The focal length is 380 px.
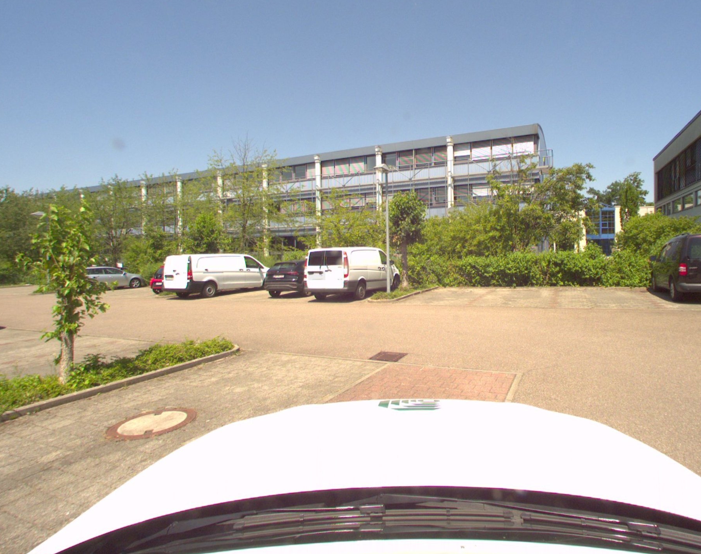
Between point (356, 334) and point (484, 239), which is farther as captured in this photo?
point (484, 239)

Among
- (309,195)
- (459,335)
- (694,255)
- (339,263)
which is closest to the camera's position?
(459,335)

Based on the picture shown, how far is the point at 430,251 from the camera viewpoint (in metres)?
18.4

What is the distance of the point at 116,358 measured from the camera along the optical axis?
731 cm

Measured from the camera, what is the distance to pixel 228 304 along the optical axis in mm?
14561

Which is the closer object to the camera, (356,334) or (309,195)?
(356,334)

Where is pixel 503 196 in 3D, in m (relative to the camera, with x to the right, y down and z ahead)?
(7.31, -3.79, 17.06)

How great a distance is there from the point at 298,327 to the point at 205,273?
374 inches

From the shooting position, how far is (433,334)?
7.37m

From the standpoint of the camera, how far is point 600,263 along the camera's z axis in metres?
13.1

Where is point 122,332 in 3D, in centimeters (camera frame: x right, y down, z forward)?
(-541, 129, 1015)

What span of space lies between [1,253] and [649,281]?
45011 millimetres

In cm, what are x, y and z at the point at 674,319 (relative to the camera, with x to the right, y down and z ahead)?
(664, 89, 696)

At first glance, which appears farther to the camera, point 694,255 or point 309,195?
point 309,195

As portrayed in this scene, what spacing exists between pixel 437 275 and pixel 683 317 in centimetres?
1038

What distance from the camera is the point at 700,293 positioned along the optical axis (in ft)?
29.7

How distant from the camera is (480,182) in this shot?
26336 mm

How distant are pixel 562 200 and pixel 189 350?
16.8 meters

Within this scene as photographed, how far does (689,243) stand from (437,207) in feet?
65.9

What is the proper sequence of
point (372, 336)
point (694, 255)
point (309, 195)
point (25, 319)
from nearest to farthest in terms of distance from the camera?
point (372, 336)
point (694, 255)
point (25, 319)
point (309, 195)

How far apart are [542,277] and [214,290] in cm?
1397

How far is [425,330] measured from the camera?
779cm

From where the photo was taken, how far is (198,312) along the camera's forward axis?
1293 cm
